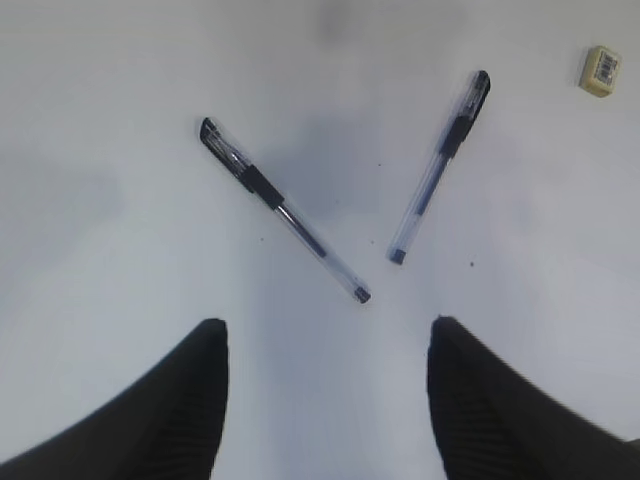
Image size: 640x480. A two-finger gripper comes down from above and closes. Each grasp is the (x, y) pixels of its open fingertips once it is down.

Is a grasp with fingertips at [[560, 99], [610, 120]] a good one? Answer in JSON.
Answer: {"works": false, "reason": "misses"}

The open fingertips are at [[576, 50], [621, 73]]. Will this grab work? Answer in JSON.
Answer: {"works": true}

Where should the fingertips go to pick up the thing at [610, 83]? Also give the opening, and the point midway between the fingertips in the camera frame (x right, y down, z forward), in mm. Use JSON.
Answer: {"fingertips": [[572, 61], [619, 86]], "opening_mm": 44, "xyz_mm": [207, -112, 373]}

